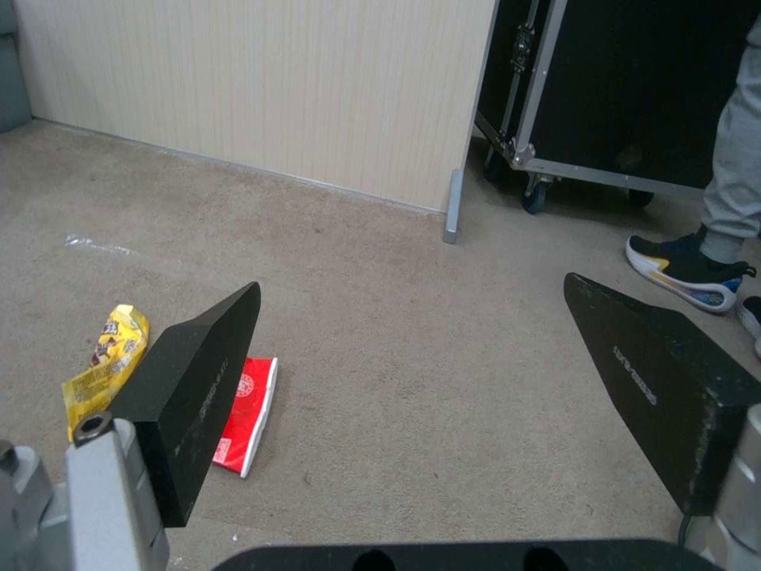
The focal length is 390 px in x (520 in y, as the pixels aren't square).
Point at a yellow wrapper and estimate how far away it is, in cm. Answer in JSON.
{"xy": [88, 393], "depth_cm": 51.2}
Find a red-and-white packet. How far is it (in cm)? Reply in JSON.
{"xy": [242, 434], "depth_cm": 53.9}
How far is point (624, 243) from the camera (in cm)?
125.8
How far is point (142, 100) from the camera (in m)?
1.058
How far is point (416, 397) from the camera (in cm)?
67.0
